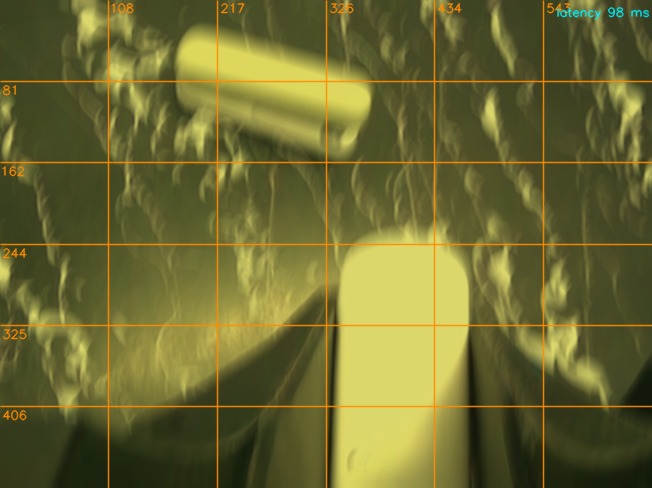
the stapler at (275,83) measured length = 4 inches
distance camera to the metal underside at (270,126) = 14 inches
